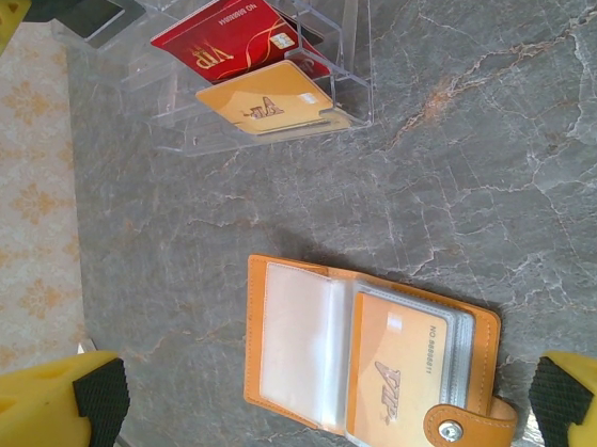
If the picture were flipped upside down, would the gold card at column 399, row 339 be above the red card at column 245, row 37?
yes
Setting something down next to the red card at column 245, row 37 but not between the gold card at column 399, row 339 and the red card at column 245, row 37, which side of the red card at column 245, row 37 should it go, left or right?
left
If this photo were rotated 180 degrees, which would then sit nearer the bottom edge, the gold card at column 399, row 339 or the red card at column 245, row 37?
the red card
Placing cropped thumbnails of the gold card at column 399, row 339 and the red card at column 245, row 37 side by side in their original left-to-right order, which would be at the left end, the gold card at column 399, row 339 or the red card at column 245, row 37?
the red card
